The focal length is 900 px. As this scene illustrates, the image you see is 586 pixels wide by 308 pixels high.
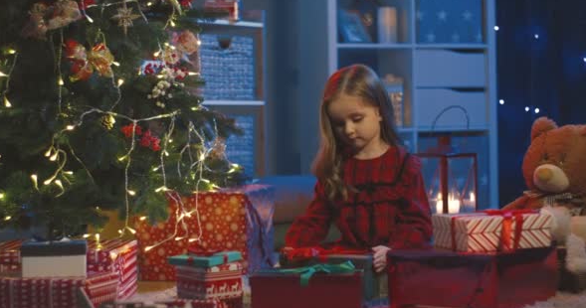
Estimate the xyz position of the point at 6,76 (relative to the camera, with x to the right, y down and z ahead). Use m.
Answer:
(-0.89, -0.24, 2.82)

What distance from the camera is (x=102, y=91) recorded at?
9.61 feet

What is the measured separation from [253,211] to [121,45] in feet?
2.35

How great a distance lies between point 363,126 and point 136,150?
80 centimetres

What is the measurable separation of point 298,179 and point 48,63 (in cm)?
132

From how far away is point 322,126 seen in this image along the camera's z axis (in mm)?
2742

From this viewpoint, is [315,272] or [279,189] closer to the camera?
[315,272]

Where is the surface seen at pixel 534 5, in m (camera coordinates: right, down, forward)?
(1.16, -0.71, 4.33)

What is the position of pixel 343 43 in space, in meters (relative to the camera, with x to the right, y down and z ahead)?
(0.24, -0.52, 4.25)

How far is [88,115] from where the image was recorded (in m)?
2.87

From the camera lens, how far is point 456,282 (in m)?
2.33

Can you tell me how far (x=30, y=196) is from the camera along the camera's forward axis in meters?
2.81

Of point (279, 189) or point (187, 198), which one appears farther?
point (279, 189)

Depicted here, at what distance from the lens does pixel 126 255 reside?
2756mm

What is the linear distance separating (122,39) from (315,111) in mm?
1679

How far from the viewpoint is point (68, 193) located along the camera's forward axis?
2851mm

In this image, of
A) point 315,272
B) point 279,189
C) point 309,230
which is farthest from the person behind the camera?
point 279,189

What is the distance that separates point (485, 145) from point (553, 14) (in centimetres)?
70

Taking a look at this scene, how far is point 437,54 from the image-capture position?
4.30 meters

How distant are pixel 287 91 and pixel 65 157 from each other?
2.12 meters

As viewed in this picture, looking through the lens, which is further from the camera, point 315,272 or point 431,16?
point 431,16

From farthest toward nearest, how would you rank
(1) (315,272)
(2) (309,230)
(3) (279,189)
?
(3) (279,189) → (2) (309,230) → (1) (315,272)

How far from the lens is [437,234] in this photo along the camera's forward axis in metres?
2.56
